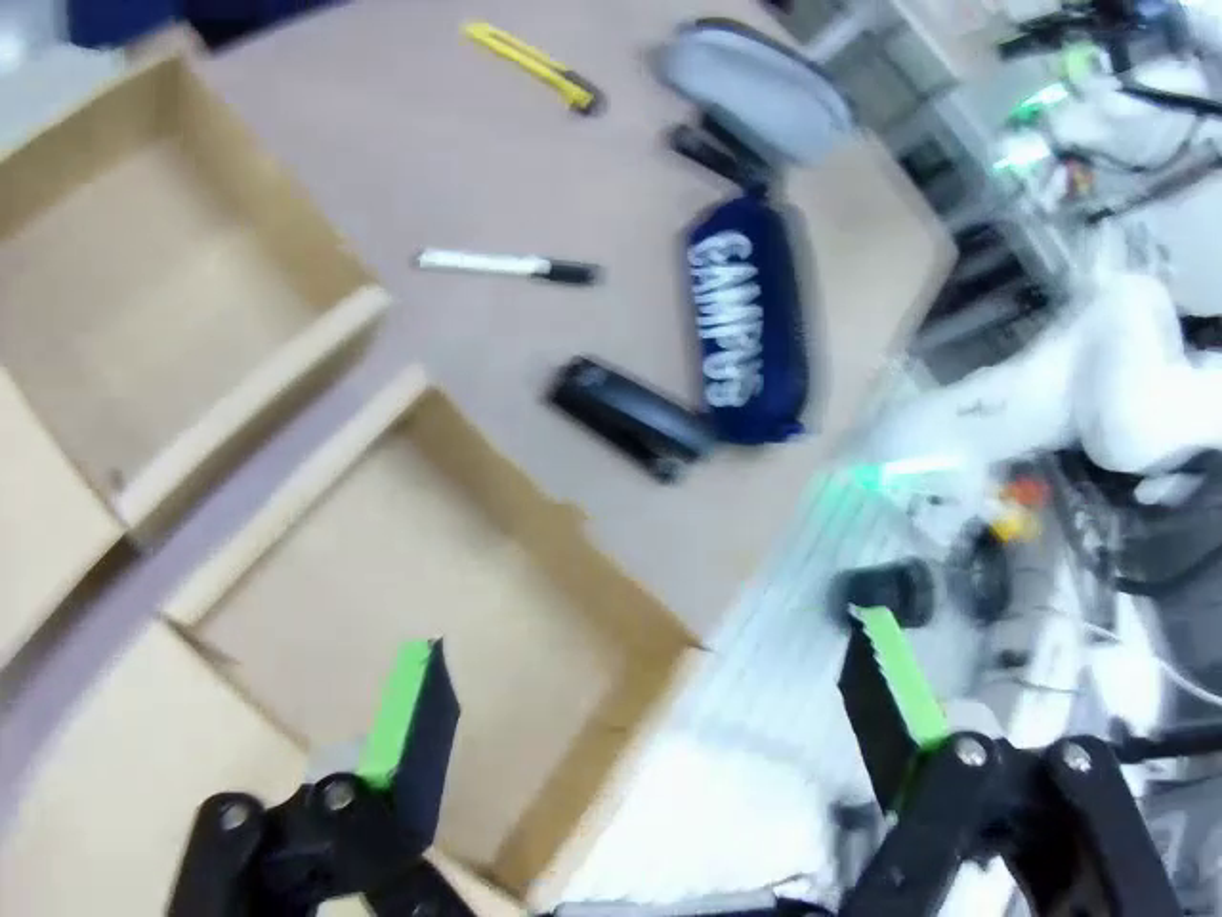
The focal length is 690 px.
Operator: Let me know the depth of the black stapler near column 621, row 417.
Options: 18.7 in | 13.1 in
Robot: 18.7 in
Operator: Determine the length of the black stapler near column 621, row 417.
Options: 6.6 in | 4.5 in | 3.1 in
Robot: 4.5 in
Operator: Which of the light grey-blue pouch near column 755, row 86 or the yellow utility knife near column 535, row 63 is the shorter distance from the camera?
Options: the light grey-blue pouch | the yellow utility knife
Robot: the yellow utility knife
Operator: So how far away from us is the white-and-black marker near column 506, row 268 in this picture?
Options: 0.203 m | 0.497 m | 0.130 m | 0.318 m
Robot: 0.497 m
